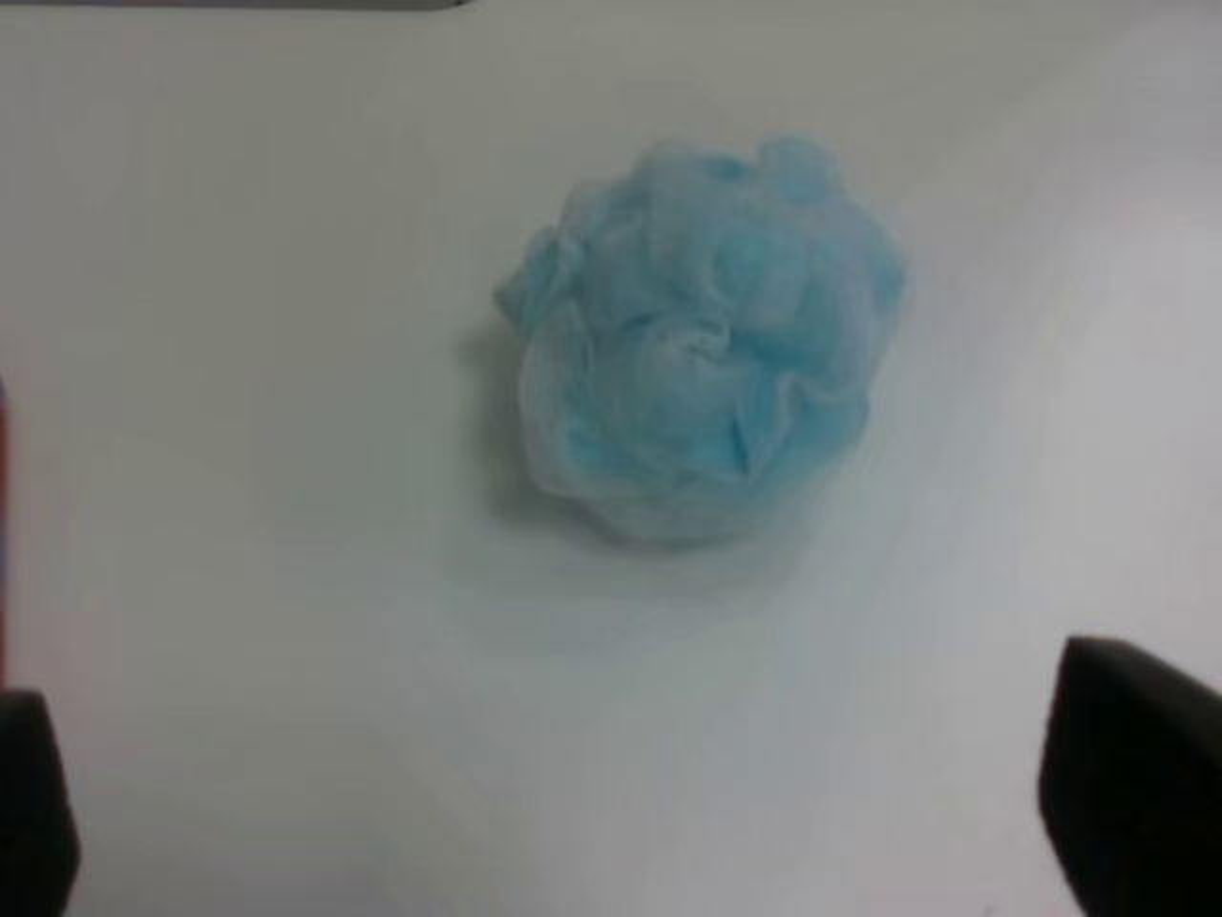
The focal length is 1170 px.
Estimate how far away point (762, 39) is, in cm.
54.9
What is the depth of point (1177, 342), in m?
0.440
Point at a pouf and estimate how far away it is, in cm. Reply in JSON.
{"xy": [705, 365], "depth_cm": 33.1}
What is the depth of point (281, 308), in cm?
47.5
